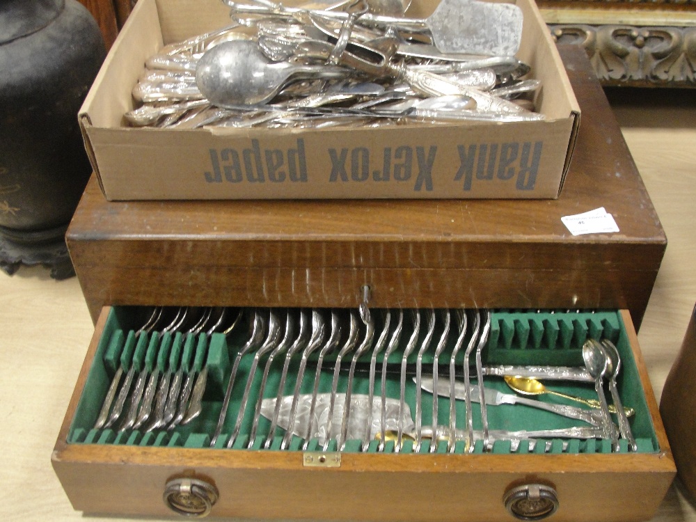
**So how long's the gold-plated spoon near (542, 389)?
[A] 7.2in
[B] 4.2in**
[B] 4.2in

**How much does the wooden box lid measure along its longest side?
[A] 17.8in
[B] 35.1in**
[A] 17.8in

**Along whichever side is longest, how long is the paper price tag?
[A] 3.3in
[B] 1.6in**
[B] 1.6in

